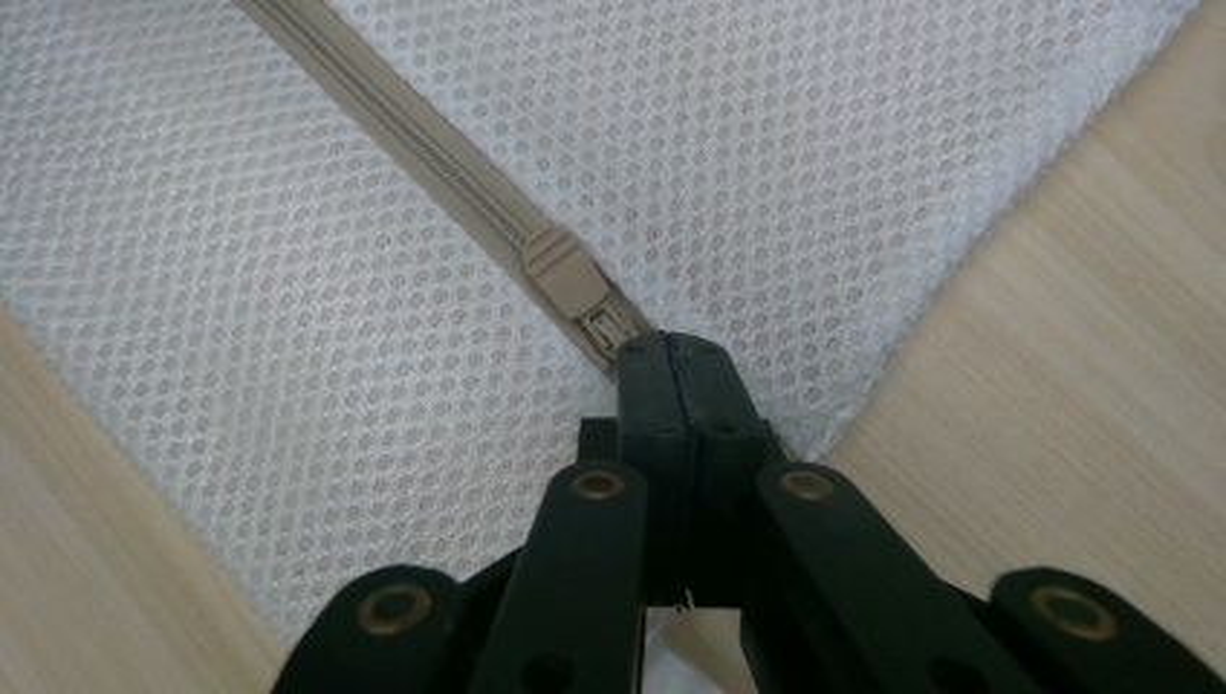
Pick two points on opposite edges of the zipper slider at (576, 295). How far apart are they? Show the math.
Physical span ≈ 1.0 cm
Edges: (558, 311), (600, 275)
Span in pixels = √((600 - 558)² + (311 - 275)²) = 55 px
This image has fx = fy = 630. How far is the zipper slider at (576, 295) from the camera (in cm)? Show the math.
Depth = focal length × physical span / span in pixels = 630 × 1.0 / 55 = 11.5 cm
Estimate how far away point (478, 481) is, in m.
0.117
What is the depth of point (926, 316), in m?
0.117
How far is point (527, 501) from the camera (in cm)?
11.6
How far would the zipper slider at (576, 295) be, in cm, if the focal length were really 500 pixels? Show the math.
Depth = focal length × physical span / span in pixels = 500 × 1.0 / 55 = 9.1 cm
